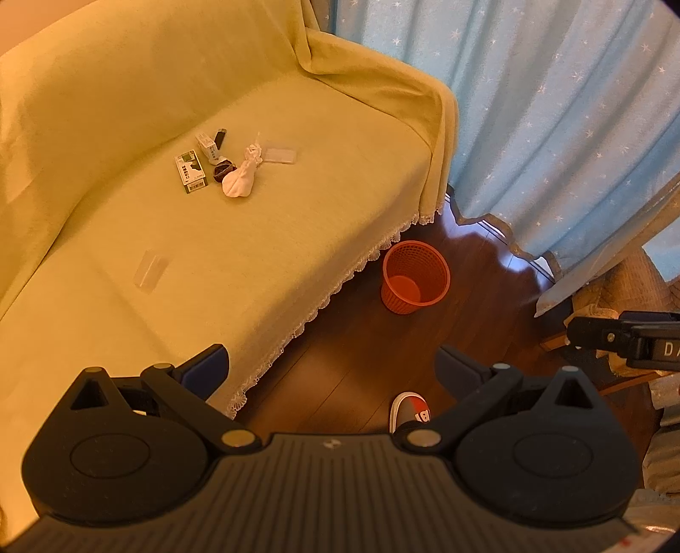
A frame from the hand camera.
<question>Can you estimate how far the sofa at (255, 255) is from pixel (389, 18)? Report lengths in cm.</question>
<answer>83.2 cm</answer>
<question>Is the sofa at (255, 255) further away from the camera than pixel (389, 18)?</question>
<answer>No</answer>
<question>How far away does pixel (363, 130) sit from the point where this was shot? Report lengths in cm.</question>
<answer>83.2 cm</answer>
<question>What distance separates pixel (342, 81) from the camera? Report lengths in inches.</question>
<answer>35.3 in</answer>
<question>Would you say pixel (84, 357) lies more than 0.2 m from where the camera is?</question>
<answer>Yes</answer>
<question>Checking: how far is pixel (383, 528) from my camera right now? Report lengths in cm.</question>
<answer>3.7 cm</answer>
